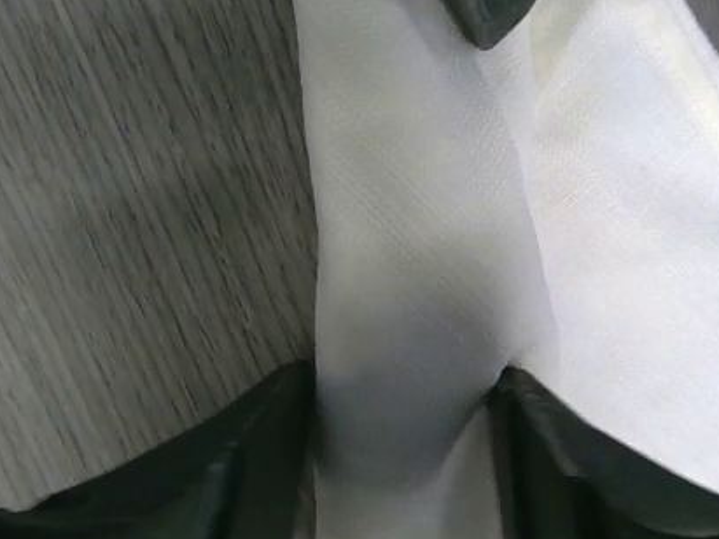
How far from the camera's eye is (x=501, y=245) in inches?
5.96

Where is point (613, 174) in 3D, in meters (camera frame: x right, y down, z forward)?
(0.063, -0.024, 0.168)

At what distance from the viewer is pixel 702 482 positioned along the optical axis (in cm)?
18.4

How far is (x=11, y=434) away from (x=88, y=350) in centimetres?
2.2

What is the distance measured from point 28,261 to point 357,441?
0.244 ft

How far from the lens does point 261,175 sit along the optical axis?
0.147 meters

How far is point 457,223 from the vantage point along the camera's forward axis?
147 mm

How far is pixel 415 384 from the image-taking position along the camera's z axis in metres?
0.145

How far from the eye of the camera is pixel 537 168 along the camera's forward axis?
162mm

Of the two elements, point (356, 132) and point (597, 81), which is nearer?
point (356, 132)

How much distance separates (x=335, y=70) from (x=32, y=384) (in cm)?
8.7

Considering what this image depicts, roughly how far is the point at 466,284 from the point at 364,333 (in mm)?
24

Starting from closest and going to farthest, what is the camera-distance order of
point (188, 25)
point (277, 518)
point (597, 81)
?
1. point (277, 518)
2. point (188, 25)
3. point (597, 81)

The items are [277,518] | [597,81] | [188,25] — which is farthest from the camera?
[597,81]

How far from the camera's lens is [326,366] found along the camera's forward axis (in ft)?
0.478

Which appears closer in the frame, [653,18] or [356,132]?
[356,132]

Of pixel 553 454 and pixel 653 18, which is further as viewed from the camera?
pixel 653 18

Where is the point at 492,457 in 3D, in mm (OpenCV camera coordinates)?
(30, 43, 151)

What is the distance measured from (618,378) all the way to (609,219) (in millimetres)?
42

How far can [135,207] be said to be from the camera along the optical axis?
14.1cm

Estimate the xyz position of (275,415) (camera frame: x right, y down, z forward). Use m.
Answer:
(-0.014, 0.025, 0.116)

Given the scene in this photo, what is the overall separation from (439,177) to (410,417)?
0.052 meters

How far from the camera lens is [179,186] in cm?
14.3
